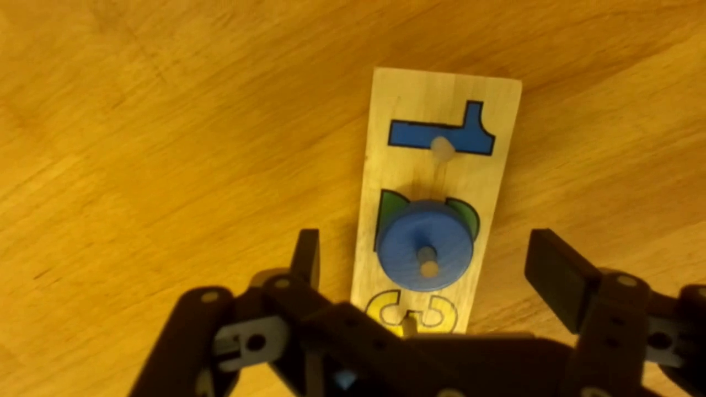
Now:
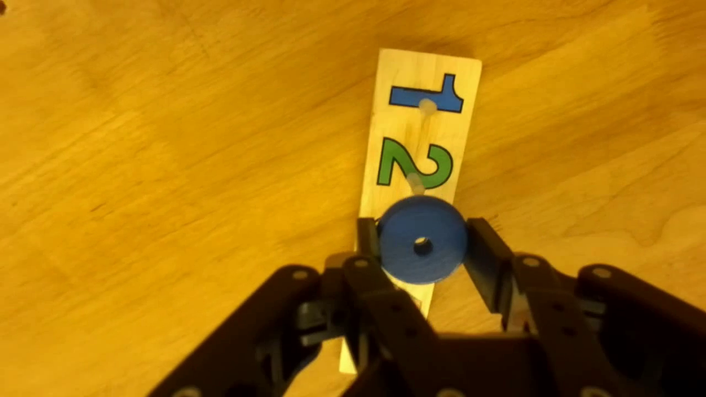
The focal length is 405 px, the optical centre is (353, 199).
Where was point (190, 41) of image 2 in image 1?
[139, 62]
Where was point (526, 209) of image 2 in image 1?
hidden
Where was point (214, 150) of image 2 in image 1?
[180, 202]
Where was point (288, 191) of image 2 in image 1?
[279, 252]
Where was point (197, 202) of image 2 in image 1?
[164, 267]
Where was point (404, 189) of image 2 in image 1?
hidden
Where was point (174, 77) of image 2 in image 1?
[122, 110]
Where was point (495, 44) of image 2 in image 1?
[564, 51]
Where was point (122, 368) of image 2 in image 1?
out of view
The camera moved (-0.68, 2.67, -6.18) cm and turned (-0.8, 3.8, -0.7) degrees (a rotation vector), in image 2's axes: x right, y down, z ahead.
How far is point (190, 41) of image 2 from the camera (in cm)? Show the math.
Same point in image 1: (139, 62)
Lens distortion: small
Without the rotation = (139, 62) rotated by (0.8, -3.8, 0.7) degrees = (104, 47)
Disparity in x = 104 − 190 = -86 px
Pixels from centre = 104 − 353 = -249 px
Depth = (focal length × move right − pixels from centre × move ahead) / disparity = (405 × (-0.68) − (-249) × (-6.18)) / (-86) = (-275.4 − 1538.82) / (-86) = -1814.22 / (-86) = 21.1 cm
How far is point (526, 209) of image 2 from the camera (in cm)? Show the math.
Same point in image 1: hidden, so can't triangulate
Estimated depth ≈ 25.3 cm
